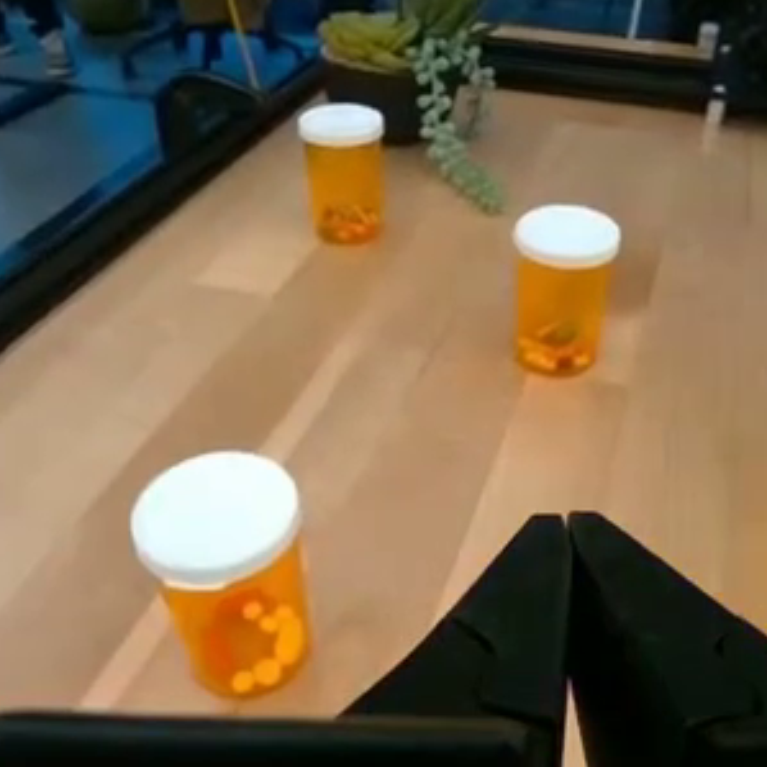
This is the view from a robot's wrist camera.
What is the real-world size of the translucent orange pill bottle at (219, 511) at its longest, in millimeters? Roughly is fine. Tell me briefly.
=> Somewhere around 74 mm.
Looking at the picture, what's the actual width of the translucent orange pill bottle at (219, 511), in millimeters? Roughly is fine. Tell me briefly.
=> Looks like 40 mm.
